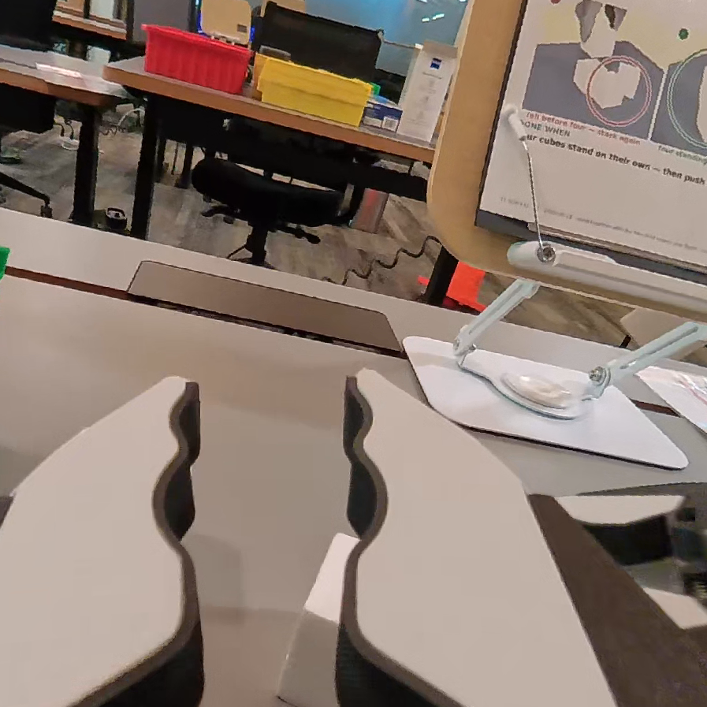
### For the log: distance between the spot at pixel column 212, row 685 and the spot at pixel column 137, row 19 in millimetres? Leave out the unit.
2596

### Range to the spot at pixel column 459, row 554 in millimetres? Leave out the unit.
82

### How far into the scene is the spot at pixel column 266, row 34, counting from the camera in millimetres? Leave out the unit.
2459

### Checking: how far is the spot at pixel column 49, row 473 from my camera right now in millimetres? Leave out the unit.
91

